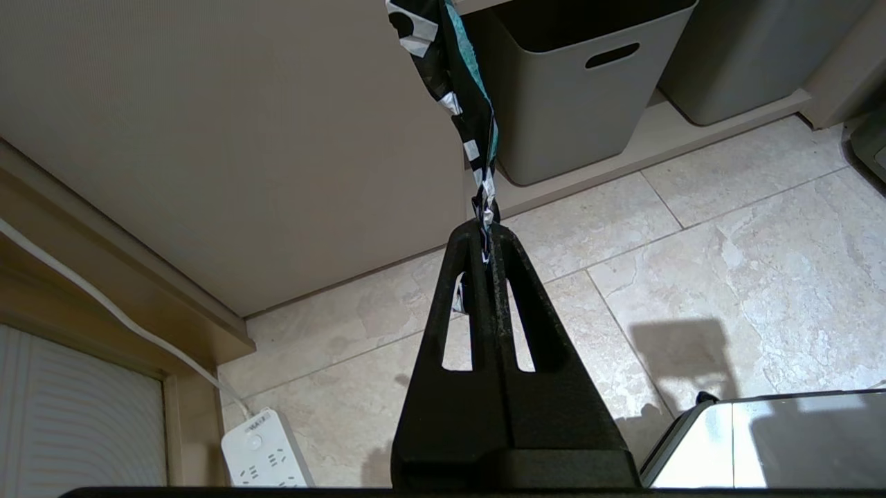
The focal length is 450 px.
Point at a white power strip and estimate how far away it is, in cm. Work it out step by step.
Pixel: (259, 448)
Endpoints: (229, 470), (296, 444)
Span in the image = sqrt((296 - 229)^2 + (470 - 444)^2) = 72 px
Actual span ≈ 9.5 cm
Depth = focal length * actual span / span in the image = 450 * 9.5 / 72 = 59.4 cm
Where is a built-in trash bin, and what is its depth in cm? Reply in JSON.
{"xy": [573, 54], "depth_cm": 55.2}
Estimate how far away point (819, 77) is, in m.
0.806
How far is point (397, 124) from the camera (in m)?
0.504
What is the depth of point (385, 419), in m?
0.659
